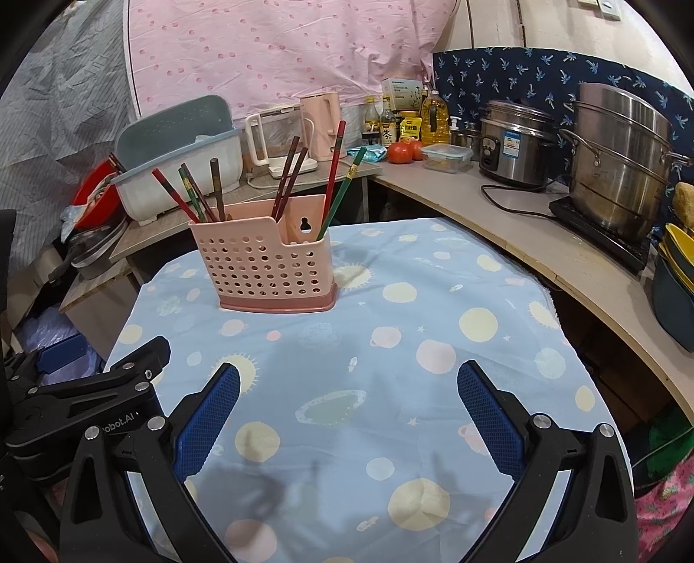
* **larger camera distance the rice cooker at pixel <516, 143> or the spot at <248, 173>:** spot at <248, 173>
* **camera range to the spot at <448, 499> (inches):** 7
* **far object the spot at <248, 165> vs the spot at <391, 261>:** spot at <248, 165>
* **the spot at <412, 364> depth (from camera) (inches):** 11
